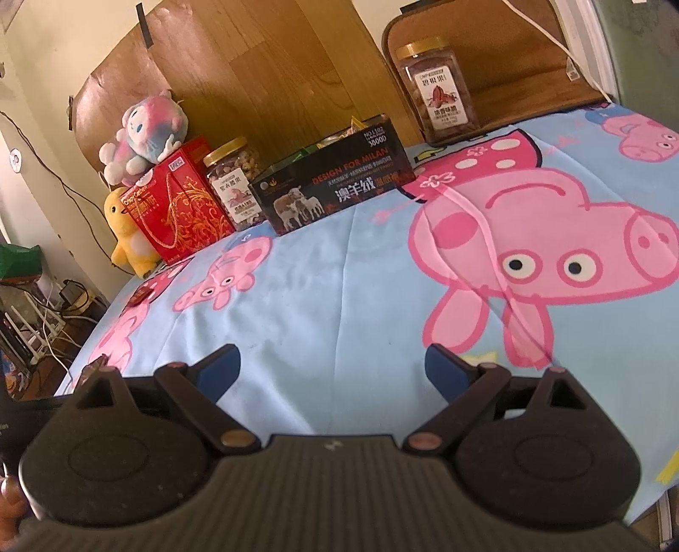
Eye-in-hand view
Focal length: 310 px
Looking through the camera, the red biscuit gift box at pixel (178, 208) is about 555 mm away.
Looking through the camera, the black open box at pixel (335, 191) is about 388 mm away.
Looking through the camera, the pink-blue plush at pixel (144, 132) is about 484 mm away.
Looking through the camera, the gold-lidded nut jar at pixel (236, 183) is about 512 mm away.
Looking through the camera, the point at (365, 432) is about 156 mm away.
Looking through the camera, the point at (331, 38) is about 466 mm away.
